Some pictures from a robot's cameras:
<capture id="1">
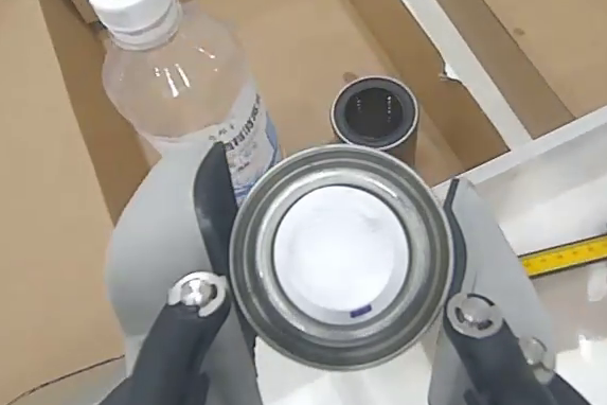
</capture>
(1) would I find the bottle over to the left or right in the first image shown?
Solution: Left
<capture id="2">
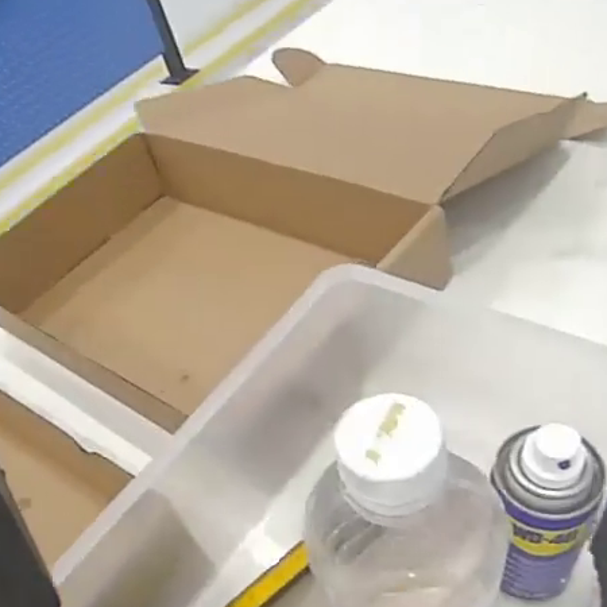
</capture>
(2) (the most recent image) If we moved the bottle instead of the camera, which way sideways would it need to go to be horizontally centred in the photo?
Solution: Left
